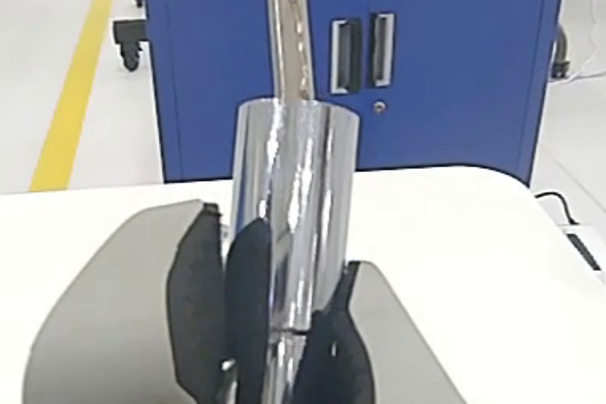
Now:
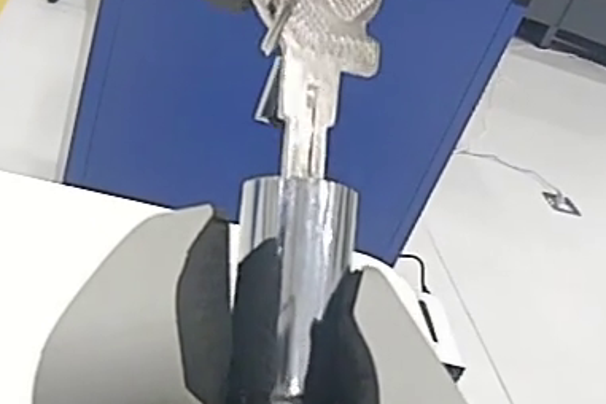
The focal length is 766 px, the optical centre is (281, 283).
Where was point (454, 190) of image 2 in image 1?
[578, 118]
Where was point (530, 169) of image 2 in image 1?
out of view
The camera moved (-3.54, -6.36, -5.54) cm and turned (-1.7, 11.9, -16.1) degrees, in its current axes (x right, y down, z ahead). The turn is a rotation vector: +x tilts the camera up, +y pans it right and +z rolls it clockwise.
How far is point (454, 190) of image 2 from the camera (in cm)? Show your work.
Match in image 1: (578, 118)
Lens distortion: small
With the camera's turn undone = (578, 118) rotated by (1.7, -11.9, 16.1) degrees = (444, 168)
Parallax in y = 168 - 190 = -22 px
Pixels from centre = 168 - 283 = -115 px
Depth = (focal length · move down - pixels from centre · move ahead) / parallax = (766 · (-6.36) - (-115) · (-5.54)) / (-22) = (-4871.76 - 637.1) / (-22) = -5508.86 / (-22) = 250.4 cm
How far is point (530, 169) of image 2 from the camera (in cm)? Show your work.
Match in image 1: out of view, so can't triangulate
Depth by eye ≈ 290.2 cm
